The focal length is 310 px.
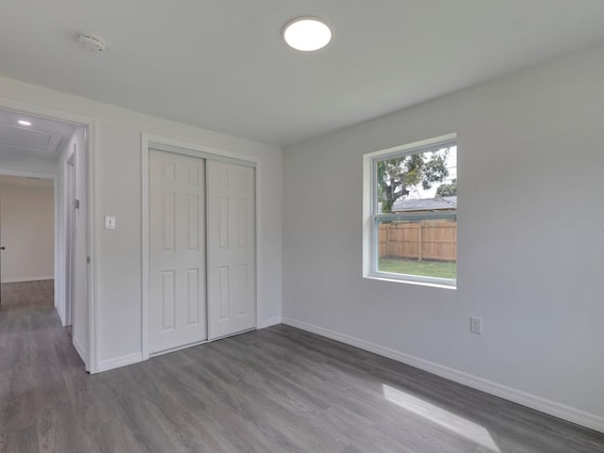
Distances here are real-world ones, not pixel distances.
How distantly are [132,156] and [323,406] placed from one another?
2650mm

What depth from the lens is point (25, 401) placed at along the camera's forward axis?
7.20 ft

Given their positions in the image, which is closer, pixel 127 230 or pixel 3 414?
pixel 3 414

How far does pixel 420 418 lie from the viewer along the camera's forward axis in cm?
201

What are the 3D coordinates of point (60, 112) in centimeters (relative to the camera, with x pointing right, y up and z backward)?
(-193, 91, -247)

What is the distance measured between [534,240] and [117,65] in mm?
3052

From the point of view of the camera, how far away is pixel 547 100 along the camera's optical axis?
6.77 feet

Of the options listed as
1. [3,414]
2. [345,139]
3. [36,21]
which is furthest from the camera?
[345,139]

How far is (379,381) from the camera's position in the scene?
2.50 m

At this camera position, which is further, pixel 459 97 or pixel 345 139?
pixel 345 139

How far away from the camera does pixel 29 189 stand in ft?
24.1

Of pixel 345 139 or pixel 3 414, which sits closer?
pixel 3 414

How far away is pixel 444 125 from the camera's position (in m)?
2.56

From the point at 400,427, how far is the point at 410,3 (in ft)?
7.79

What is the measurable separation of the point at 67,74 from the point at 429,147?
2901 millimetres

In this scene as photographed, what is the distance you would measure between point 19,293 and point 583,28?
8.49m

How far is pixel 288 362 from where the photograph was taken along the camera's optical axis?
2855 millimetres

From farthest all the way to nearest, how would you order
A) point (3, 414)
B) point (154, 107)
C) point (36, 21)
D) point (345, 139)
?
point (345, 139) → point (154, 107) → point (3, 414) → point (36, 21)

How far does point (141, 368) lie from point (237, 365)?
0.84 metres

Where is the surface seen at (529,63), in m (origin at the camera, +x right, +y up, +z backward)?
(1.52, 1.09, -2.07)

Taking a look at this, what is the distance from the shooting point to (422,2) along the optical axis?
152 centimetres

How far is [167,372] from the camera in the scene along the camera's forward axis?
2.67 meters

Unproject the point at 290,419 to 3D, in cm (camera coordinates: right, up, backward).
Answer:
(-8, -125, -201)
